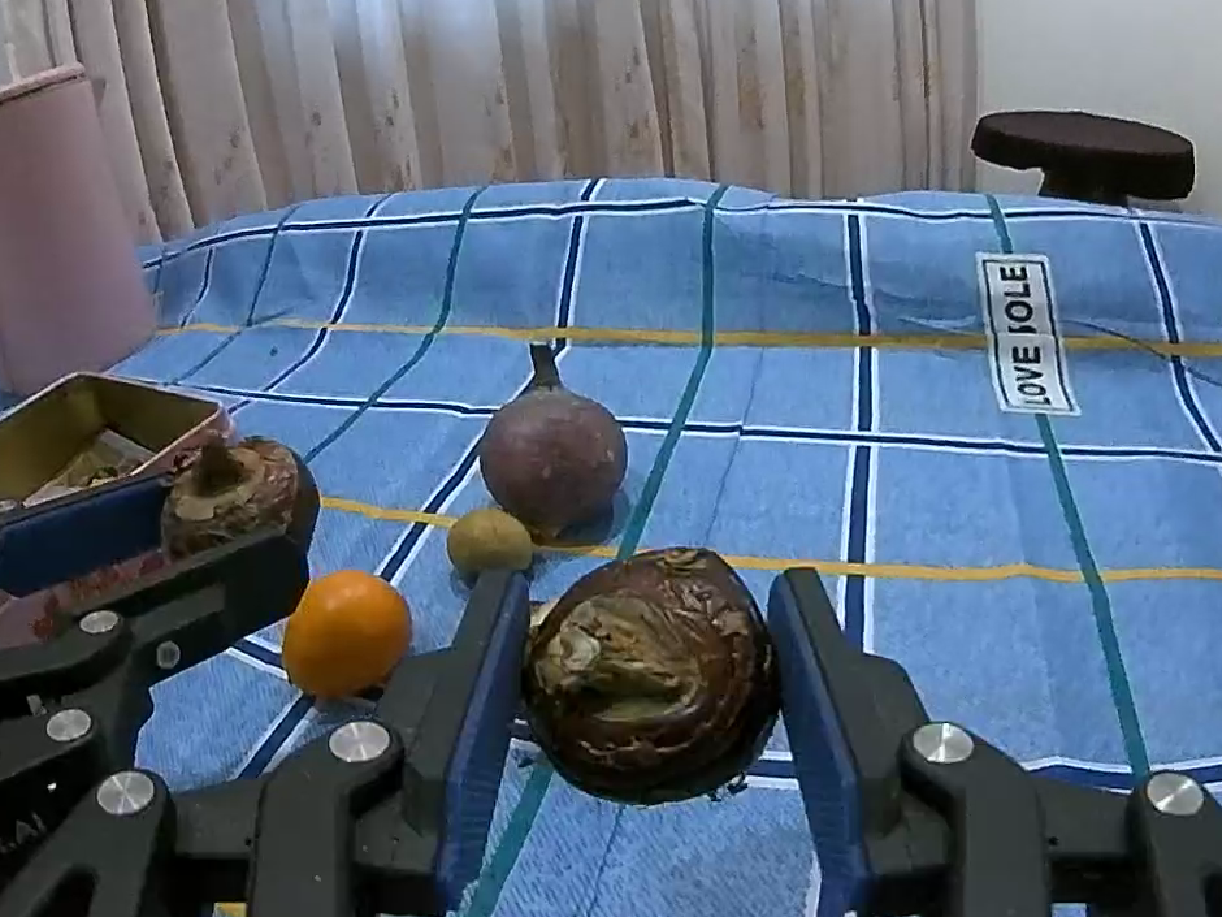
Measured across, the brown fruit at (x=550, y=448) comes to 47 mm.
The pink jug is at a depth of 417 mm.
